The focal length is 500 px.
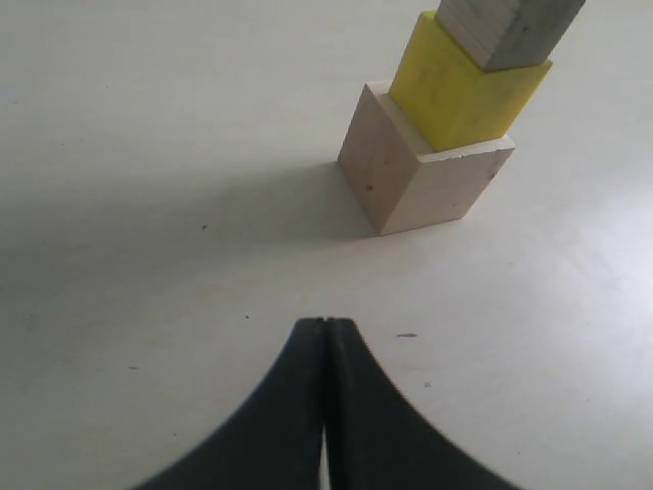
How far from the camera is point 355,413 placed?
7.7cm

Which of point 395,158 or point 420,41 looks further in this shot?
point 395,158

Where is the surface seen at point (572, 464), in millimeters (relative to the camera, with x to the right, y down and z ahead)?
(147, 143, 300)

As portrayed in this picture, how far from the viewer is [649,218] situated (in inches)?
18.01

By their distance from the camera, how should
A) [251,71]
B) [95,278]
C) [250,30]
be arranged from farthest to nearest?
[250,30] → [251,71] → [95,278]

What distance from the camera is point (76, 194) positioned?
0.33m

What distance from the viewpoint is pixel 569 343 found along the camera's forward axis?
1.157 ft

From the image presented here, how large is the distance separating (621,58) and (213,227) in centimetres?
57.9

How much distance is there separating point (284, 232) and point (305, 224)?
0.02 m

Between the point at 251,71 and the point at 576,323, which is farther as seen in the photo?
the point at 251,71

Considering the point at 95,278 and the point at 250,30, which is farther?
the point at 250,30

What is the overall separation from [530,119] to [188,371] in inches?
16.03

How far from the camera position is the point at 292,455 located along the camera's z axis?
2.57 inches

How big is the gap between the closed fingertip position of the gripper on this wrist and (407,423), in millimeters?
46

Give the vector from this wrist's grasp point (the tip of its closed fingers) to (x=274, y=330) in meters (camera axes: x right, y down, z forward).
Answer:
(-0.032, 0.033, 0.184)

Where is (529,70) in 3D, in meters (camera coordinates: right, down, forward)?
(0.117, -0.087, 0.290)

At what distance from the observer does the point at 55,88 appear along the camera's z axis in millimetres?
379

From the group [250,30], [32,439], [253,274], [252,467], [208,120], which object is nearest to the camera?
[252,467]

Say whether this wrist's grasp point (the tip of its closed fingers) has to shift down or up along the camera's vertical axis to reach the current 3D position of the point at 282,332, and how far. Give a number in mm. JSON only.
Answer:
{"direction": "down", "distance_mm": 35}

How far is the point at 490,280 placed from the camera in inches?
14.54

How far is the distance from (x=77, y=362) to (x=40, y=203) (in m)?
0.11

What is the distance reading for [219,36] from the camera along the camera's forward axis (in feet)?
1.53

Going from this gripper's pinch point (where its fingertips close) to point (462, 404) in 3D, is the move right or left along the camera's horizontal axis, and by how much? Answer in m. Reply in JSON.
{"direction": "right", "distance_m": 0.082}

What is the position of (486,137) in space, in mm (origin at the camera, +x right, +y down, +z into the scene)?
(105, -55, 329)

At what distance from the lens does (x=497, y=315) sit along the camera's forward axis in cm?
35.1

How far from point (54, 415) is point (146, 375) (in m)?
0.04

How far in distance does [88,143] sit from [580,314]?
37.3 cm
